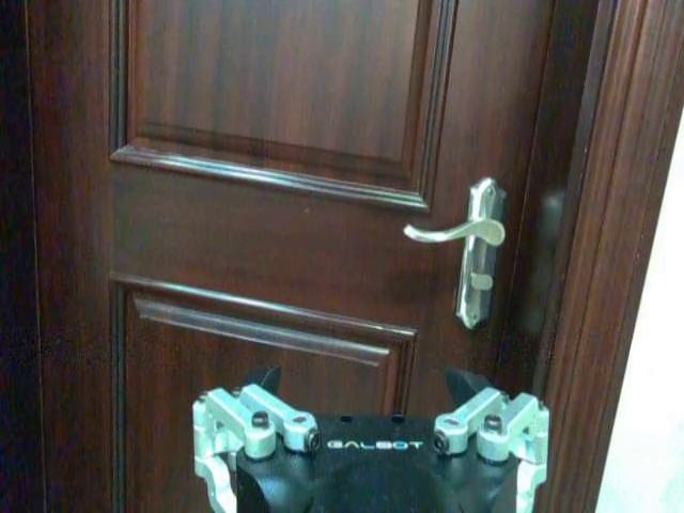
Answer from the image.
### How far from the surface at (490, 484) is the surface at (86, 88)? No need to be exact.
0.60 m

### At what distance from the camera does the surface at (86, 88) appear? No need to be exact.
0.49 m

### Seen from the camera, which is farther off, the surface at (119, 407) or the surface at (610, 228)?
the surface at (119, 407)

